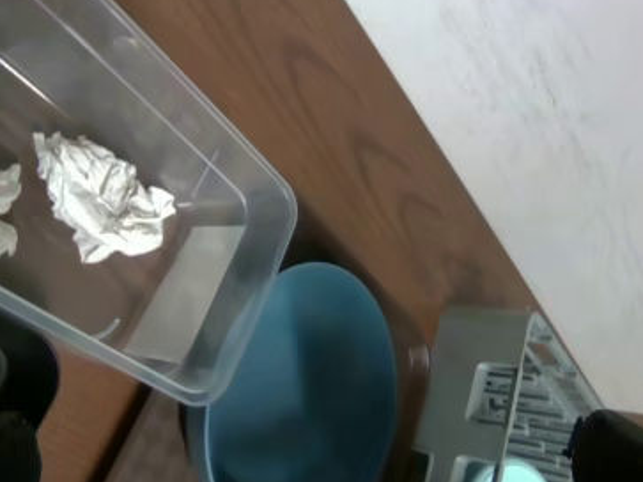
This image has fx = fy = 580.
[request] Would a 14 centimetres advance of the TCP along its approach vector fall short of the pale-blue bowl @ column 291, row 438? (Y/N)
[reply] Y
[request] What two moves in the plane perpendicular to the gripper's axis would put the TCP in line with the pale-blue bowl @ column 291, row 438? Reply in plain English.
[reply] You'd move 0.9 centimetres left and 27.1 centimetres down.
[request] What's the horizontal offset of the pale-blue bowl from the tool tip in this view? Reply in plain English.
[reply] It's 0.9 centimetres left.
